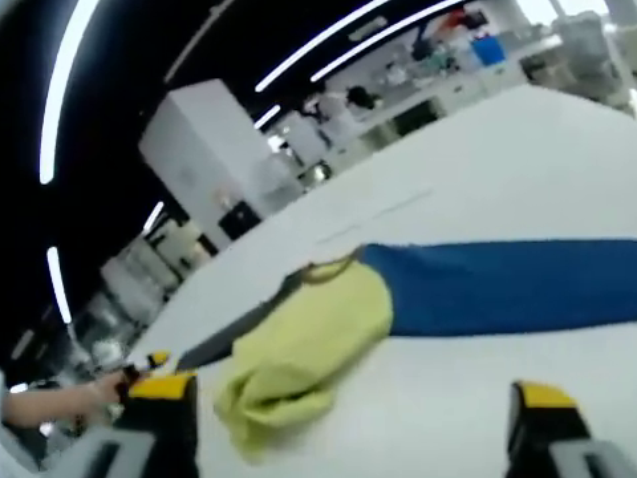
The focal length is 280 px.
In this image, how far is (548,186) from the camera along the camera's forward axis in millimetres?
273

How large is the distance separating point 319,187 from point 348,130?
1486mm

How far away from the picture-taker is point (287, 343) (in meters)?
0.382

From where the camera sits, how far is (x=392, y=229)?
0.476m

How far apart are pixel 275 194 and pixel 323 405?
3.158 metres

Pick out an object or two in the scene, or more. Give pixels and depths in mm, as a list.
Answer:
- table [548,174]: 288 mm
- garment [443,300]: 261 mm

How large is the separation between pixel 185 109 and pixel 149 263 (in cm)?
453.0

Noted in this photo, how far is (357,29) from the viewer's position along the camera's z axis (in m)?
5.092

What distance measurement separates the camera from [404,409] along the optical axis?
7.62 inches

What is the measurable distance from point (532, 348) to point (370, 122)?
268.7 centimetres

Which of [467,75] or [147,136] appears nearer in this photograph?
[467,75]

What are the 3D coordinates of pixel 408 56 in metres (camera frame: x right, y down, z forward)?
(1.993, -4.419, 5.354)

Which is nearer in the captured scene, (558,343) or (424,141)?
(558,343)

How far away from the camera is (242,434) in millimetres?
242

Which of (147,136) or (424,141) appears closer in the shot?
(424,141)

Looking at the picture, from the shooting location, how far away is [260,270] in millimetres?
807

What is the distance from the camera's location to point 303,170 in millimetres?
2778

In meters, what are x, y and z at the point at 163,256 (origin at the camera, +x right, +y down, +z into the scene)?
(-3.872, 0.397, 6.161)
